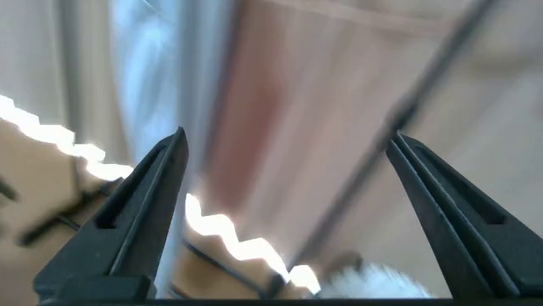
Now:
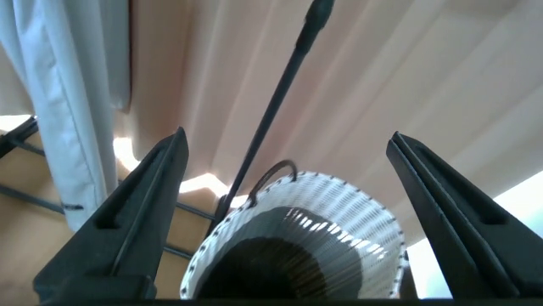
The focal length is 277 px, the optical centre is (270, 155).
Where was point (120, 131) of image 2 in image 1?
[190, 188]
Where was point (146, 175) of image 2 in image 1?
on the gripper
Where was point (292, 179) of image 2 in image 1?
[356, 272]
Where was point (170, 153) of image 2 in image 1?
on the gripper
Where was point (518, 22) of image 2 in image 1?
out of view
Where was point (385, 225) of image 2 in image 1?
out of view
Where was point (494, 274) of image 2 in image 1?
on the gripper
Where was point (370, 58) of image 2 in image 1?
[450, 152]
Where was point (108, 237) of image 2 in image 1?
on the gripper
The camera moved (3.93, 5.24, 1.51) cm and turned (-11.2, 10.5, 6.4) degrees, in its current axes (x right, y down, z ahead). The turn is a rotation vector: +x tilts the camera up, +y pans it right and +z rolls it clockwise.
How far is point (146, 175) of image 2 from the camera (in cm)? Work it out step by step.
Same point in image 1: it moves with the camera, so can't triangulate
Depth by eye ≈ 12.3 cm
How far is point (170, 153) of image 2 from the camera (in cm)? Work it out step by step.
Same point in image 1: it moves with the camera, so can't triangulate
Depth by eye ≈ 14.2 cm
